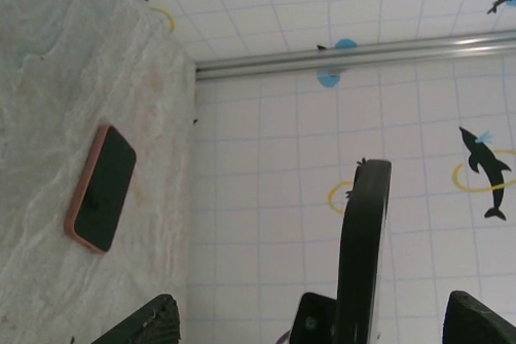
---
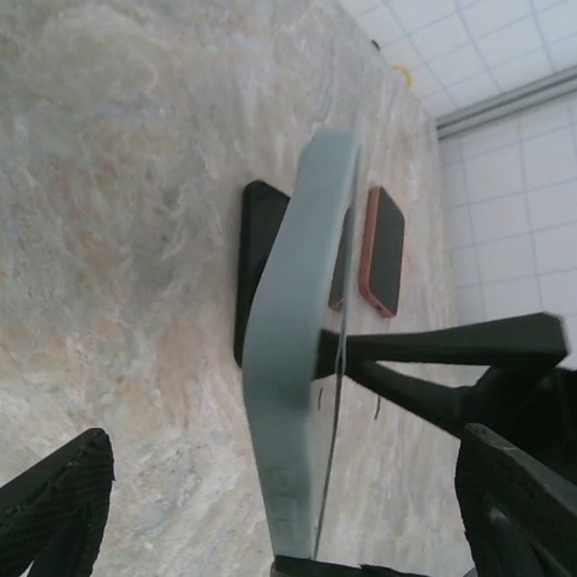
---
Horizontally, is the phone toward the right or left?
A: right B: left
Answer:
A
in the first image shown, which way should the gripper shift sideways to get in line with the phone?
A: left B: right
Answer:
B
